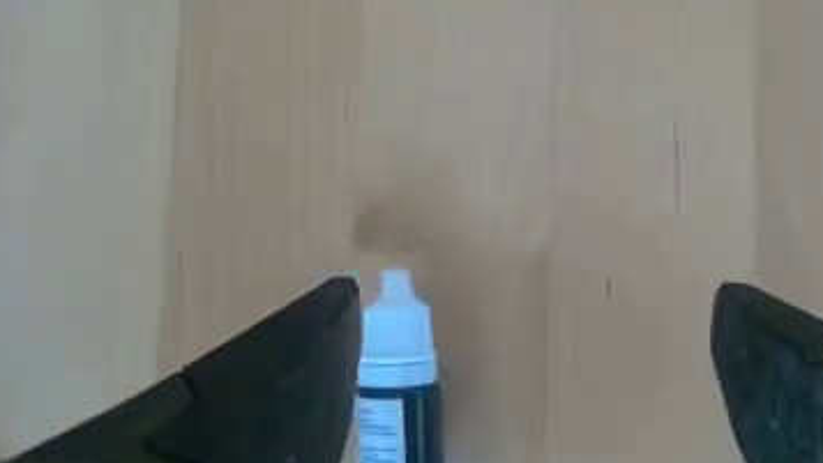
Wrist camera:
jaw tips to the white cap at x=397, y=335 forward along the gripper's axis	0.047 m.
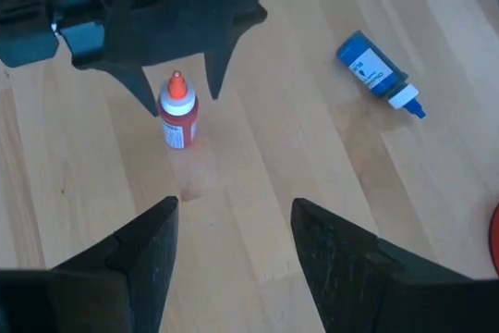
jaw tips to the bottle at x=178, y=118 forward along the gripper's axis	0.150 m.
